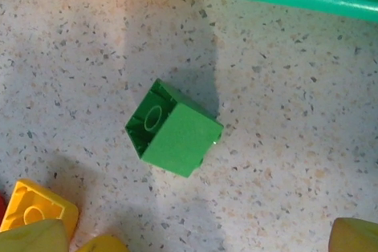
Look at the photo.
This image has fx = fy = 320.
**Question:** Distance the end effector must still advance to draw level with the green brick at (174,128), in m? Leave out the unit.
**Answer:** 0.053

